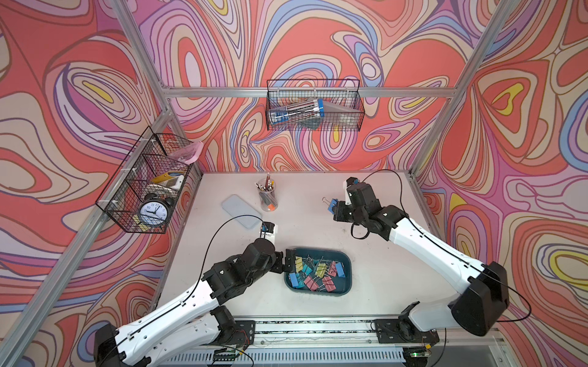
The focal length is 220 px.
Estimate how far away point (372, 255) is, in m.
0.930
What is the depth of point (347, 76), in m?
0.894
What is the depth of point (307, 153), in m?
1.179
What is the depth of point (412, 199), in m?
1.121
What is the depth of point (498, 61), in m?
0.745
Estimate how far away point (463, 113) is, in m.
0.918
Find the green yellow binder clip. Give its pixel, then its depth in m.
(321, 268), 0.872 m
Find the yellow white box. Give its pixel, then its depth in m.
(175, 179), 0.754 m
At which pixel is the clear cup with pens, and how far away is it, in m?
(266, 188), 0.945 m
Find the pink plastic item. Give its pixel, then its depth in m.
(188, 154), 0.786 m
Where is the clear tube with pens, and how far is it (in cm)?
(310, 110), 79.7 cm
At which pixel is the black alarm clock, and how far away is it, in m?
(154, 212), 0.688 m
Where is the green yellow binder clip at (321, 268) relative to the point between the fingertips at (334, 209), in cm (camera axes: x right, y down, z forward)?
-4.2, 23.3, 4.9
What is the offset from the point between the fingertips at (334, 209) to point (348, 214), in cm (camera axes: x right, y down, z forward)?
2.1, 0.6, -12.9
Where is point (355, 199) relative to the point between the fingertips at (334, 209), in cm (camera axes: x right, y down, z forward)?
2.5, -4.2, -20.1
